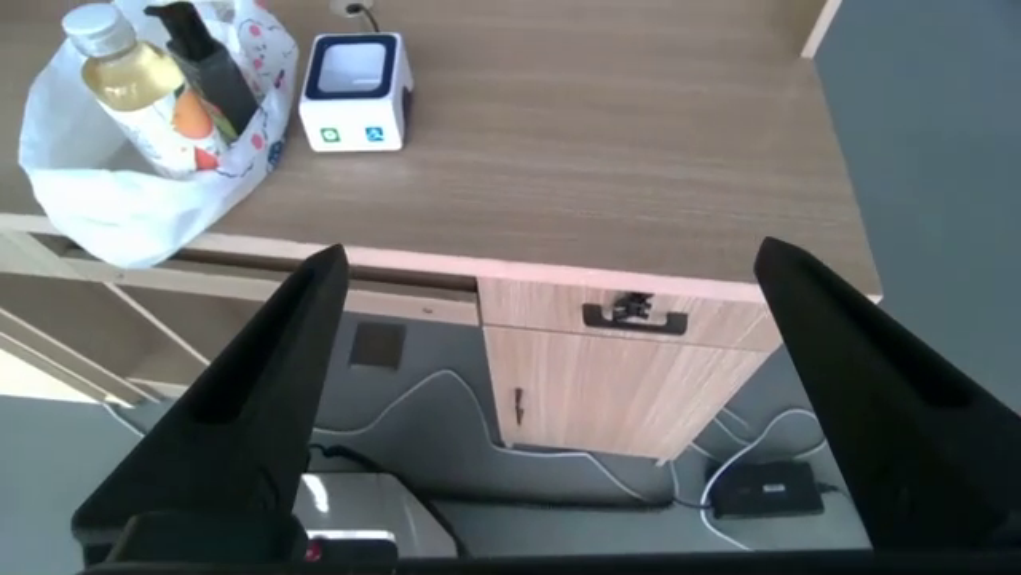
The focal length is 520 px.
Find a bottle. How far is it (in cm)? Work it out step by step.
Pixel: (133, 77)
Endpoints: (109, 114), (176, 65)
Size in the image = √((176 - 109)² + (114 - 65)²) = 83 px
Real size ≈ 6.9 cm
Depth = focal length × real size / size in the image = 520 × 6.9 / 83 = 43.2 cm
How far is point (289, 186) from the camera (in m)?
0.507
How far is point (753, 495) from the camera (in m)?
0.991
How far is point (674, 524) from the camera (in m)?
0.933
